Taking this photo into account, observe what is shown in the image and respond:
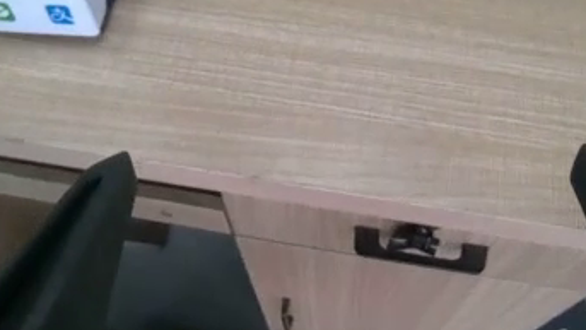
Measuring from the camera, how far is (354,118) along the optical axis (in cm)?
40.8

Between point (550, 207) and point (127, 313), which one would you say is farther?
point (127, 313)

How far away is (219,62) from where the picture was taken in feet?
1.417

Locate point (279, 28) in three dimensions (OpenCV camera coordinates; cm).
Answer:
(-1.0, -10.7, 44.9)

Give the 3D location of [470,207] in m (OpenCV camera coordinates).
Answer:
(0.121, 0.029, 0.374)

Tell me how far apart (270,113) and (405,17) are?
142 millimetres

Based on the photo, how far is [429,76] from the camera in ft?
1.402

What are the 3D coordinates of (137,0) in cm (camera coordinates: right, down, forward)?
(-12.6, -13.2, 46.3)

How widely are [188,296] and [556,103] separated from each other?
0.794m

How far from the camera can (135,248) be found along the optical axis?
1.093 metres

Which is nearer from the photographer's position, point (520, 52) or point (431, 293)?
point (520, 52)

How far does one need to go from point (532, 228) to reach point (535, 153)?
57mm

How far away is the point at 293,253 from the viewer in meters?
0.549

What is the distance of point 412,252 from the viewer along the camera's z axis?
1.500 ft

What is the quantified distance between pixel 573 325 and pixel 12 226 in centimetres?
104.2

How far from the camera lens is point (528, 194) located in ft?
1.245

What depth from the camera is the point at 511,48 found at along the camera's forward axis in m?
0.441

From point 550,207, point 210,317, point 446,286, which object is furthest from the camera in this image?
point 210,317

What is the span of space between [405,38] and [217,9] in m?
0.152

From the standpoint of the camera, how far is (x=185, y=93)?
1.371ft

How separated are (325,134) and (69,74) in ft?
0.650

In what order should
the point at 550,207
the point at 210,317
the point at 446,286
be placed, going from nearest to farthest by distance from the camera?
the point at 550,207 < the point at 446,286 < the point at 210,317

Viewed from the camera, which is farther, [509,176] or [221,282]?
[221,282]
